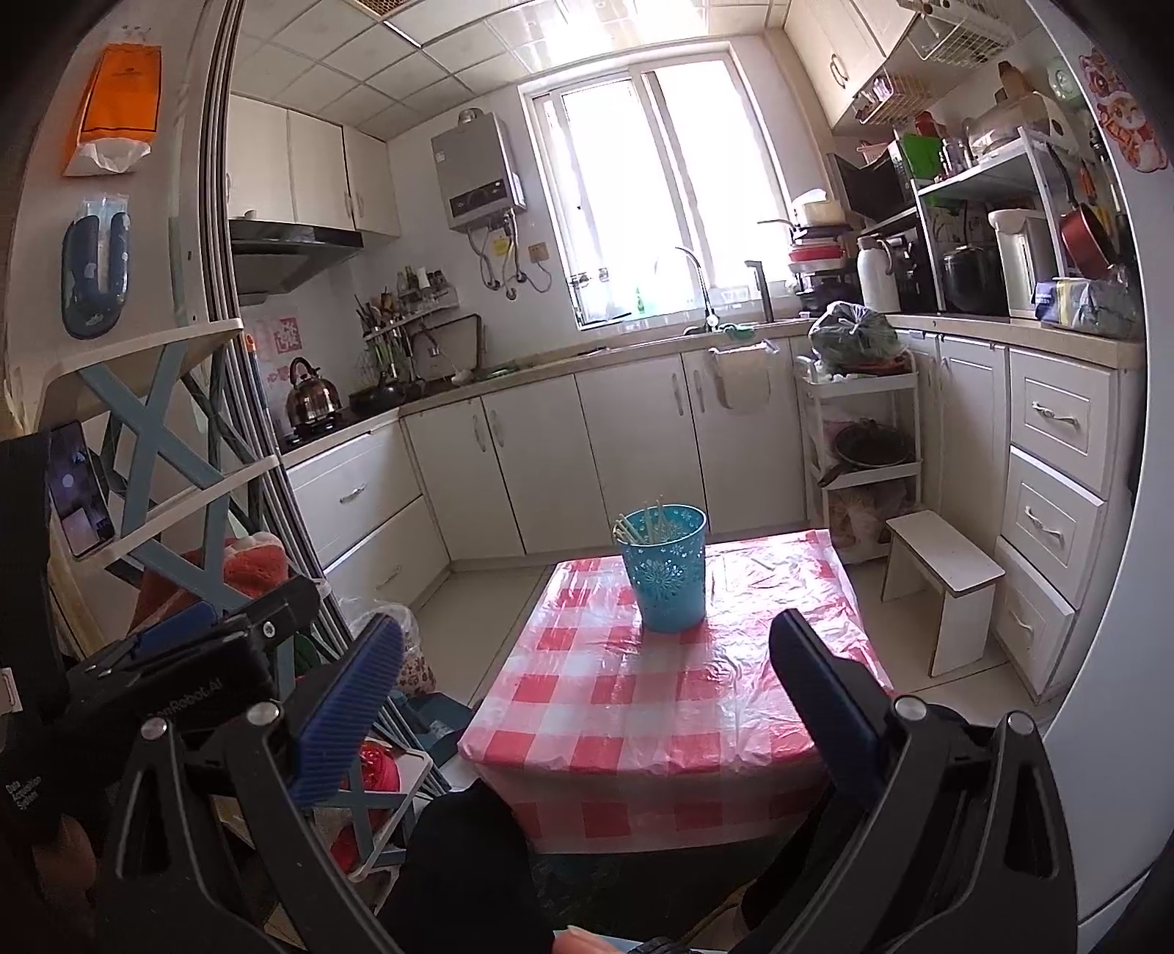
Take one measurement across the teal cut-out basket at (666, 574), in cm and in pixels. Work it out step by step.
Real size ≈ 11.4 cm
Opposite edges: (625, 567), (705, 569)
Size in pixels = √((705 - 625)² + (569 - 567)²) = 80 px
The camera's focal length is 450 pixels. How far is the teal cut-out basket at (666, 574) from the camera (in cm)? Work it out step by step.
Distance from the camera = focal length × real size / size in pixels = 450 × 11.4 / 80 = 64.1 cm
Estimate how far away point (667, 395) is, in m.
1.481
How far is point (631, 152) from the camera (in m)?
1.704
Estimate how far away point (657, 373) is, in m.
1.463
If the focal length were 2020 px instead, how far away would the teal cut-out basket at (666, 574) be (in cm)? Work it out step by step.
Distance from the camera = focal length × real size / size in pixels = 2020 × 11.4 / 80 = 287.9 cm
